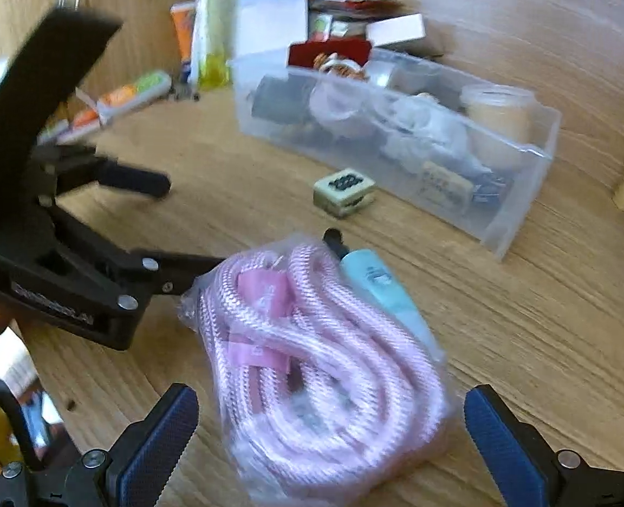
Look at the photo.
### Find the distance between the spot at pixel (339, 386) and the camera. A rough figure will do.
11 cm

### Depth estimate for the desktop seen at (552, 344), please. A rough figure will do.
14 cm

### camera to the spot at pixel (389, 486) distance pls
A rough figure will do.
10 cm

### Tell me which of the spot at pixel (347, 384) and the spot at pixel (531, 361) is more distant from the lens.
The spot at pixel (531, 361)

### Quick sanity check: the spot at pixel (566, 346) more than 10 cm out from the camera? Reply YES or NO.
YES

